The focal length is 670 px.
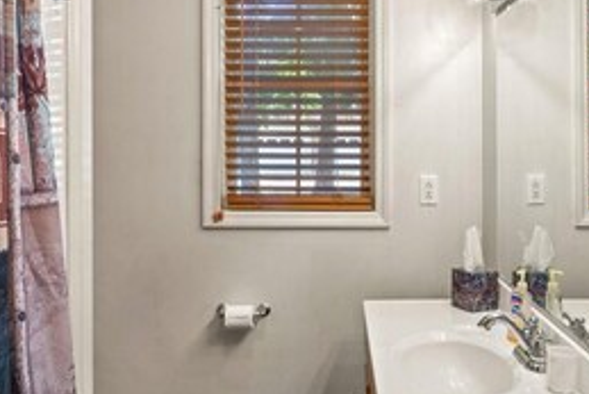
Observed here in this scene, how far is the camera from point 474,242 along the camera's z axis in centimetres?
227

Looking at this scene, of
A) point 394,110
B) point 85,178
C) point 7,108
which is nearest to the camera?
point 7,108

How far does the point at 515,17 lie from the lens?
202cm

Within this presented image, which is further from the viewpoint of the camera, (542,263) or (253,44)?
(253,44)

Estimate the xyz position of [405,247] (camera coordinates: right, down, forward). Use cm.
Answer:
(43, 18, 254)

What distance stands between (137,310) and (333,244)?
0.79 m

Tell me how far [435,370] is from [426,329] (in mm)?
164

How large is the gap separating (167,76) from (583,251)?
1646 mm

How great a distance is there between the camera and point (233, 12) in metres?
2.52

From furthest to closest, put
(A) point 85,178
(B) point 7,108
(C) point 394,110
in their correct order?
(C) point 394,110, (A) point 85,178, (B) point 7,108

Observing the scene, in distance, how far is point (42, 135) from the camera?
4.53 ft

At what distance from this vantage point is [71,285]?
170 cm

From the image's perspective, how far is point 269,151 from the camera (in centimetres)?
256

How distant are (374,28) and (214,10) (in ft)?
2.00

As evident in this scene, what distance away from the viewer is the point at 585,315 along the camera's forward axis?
1534mm

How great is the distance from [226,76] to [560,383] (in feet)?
5.26

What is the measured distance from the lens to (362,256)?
8.38 ft

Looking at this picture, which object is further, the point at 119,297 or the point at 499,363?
the point at 119,297

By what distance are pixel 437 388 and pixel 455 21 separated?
4.69ft

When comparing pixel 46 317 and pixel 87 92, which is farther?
pixel 87 92

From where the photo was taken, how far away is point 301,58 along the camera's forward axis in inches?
99.0

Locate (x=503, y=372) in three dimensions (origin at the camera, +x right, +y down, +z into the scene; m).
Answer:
(0.56, 0.46, 1.77)

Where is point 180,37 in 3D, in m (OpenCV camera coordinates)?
(-0.43, -0.61, 2.54)
